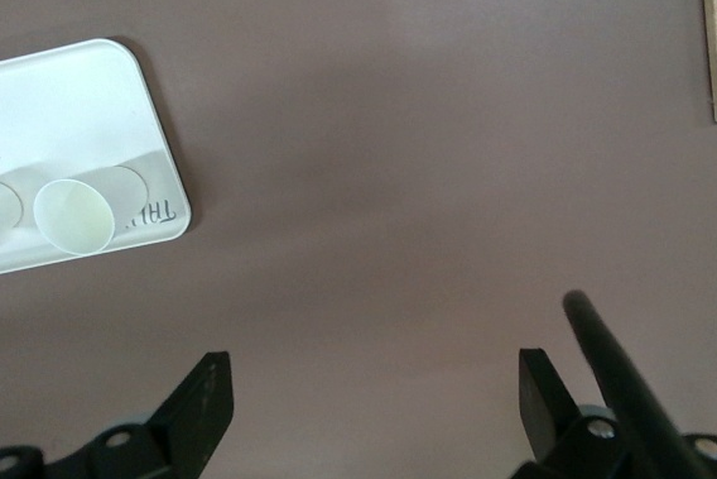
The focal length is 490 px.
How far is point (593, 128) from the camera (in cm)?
50.4
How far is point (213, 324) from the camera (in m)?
0.581
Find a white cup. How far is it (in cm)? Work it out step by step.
Position in the image: (80, 211)
Endpoints: (82, 173), (102, 249)
Size in pixels = √((102 - 82)² + (249 - 173)²) = 79 px
Real size ≈ 7.6 cm
Distance from the camera = focal length · real size / size in pixels = 490 · 7.6 / 79 = 47.1 cm
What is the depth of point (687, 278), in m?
0.553
